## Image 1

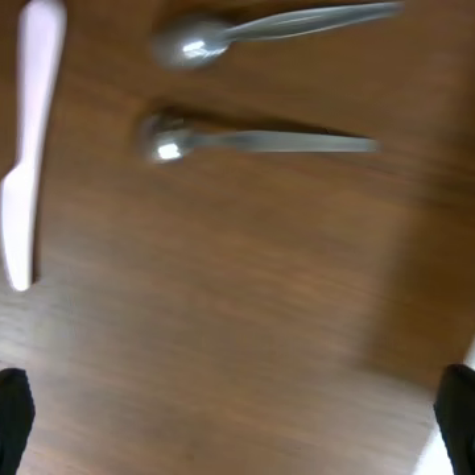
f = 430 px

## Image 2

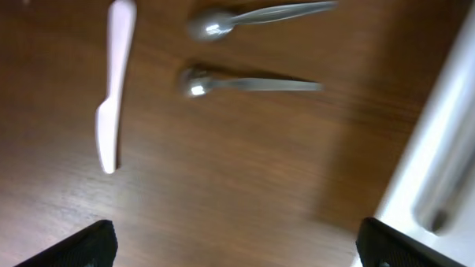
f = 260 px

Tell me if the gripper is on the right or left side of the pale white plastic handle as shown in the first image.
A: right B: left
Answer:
A: right
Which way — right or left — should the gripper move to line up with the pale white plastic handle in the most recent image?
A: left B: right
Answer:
A: left
